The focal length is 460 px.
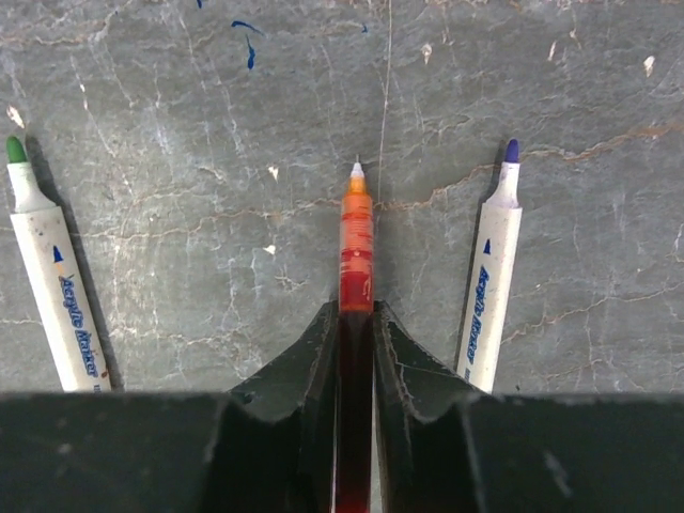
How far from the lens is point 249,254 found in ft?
0.483

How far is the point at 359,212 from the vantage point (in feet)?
0.445

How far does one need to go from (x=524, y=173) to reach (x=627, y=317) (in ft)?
0.225

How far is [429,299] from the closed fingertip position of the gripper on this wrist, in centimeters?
2.6

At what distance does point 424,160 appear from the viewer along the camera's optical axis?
144 millimetres

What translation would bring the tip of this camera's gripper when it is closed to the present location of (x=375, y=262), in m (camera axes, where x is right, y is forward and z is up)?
(0.006, 0.001, 0.015)

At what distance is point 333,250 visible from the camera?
0.488ft

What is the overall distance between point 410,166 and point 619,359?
10.8 centimetres

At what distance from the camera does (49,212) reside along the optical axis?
0.134 metres

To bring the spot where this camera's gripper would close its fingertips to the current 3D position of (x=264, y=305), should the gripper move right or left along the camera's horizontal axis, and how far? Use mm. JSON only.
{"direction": "left", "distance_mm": 30}

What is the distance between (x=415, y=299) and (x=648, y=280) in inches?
3.36

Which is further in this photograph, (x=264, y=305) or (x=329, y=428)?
(x=264, y=305)

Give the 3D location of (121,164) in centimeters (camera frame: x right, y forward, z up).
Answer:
(-6.5, 13.8, 2.7)

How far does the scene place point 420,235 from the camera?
0.150 meters

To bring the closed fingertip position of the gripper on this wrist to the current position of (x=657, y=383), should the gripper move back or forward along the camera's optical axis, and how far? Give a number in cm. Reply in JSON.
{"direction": "forward", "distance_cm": 2.2}

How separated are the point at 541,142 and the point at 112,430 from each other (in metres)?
0.146

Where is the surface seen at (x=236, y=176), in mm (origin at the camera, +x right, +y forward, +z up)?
(-32, 141, 24)

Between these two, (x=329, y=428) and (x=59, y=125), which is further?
(x=59, y=125)

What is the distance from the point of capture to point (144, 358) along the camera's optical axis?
153 millimetres

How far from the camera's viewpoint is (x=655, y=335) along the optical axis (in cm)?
16.6

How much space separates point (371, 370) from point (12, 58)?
5.11 inches

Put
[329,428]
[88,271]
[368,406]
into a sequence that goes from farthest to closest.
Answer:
[88,271], [368,406], [329,428]

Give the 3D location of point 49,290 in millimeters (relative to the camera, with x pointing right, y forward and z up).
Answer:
(-84, 135, -10)

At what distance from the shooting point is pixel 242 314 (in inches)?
5.98

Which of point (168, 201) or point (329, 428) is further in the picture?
point (168, 201)

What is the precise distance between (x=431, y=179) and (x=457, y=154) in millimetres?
11

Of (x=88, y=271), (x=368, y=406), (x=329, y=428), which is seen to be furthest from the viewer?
(x=88, y=271)
